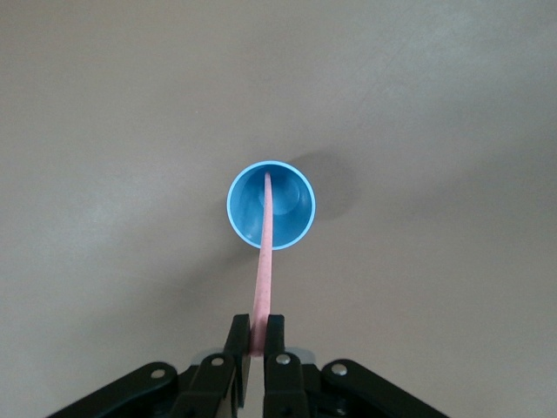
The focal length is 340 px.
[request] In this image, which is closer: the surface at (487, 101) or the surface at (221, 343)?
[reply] the surface at (487, 101)
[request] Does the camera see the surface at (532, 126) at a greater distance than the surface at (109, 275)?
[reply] no
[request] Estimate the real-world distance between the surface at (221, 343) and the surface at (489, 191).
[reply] 36.9 centimeters
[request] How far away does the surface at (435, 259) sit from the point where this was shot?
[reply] 39.2 centimeters
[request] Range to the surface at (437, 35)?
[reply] 35.4 centimeters
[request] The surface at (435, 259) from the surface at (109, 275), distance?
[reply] 40.2 centimeters
